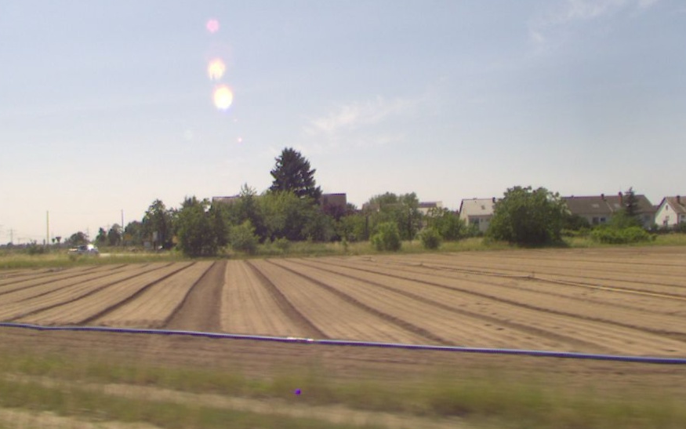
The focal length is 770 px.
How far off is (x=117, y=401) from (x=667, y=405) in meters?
5.15

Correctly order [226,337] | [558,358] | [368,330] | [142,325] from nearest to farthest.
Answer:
[558,358] < [226,337] < [368,330] < [142,325]

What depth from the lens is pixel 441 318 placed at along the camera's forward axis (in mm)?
17534

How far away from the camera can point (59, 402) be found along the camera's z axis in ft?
25.2

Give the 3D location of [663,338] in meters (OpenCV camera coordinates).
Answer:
(5.30, 2.01, 13.41)

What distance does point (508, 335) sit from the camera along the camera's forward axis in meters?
14.1

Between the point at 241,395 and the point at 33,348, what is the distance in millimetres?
5699

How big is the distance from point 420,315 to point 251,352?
274 inches

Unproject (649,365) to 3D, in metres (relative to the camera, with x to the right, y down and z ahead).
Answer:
(4.14, 1.99, 10.91)

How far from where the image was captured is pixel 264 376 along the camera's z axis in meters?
9.02

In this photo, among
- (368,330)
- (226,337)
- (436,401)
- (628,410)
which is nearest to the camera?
(628,410)

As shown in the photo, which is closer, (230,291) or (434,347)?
(434,347)

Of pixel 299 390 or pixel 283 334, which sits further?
pixel 283 334

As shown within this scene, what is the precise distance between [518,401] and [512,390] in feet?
0.40

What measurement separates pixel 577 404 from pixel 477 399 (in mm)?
943

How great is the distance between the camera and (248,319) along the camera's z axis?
57.8 feet

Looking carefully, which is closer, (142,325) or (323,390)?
(323,390)

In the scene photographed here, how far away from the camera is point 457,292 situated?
84.1 ft

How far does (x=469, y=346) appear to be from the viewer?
503 inches

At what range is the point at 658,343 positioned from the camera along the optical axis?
42.4 feet

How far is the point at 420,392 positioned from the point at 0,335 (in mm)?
10219

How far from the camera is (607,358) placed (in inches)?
440

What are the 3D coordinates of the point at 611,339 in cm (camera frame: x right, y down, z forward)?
(449, 204, 1346)
